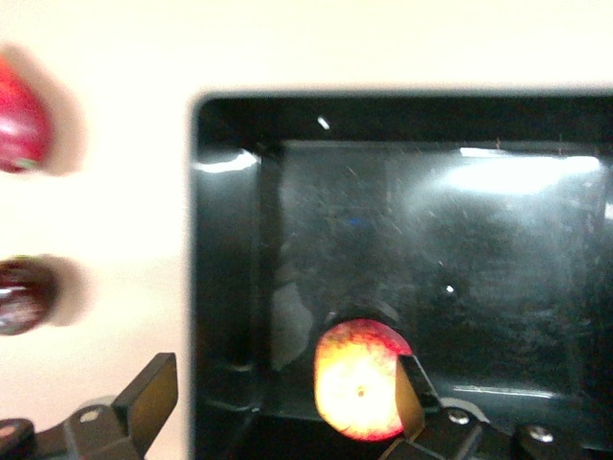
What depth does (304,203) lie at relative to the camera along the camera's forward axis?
0.29 meters

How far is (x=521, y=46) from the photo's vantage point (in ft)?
0.85

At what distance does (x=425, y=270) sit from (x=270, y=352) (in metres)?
0.14

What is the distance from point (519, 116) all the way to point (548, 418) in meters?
0.22

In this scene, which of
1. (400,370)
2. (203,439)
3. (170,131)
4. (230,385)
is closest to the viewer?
(400,370)

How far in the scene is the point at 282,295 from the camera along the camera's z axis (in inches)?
11.61

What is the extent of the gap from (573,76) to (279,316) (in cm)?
27.5

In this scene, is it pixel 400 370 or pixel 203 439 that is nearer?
pixel 400 370

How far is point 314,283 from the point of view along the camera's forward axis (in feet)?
0.95

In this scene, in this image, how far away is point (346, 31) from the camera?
27.6 centimetres

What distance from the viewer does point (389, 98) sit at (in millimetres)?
184

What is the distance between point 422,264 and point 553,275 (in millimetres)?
91

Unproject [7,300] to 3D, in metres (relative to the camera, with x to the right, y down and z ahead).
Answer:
(-0.229, 0.050, 0.279)

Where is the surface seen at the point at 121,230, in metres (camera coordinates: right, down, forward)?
(-0.161, -0.003, 0.315)

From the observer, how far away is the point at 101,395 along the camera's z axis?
1.083 feet

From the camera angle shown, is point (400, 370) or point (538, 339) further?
point (538, 339)

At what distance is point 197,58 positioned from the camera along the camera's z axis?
0.965 feet
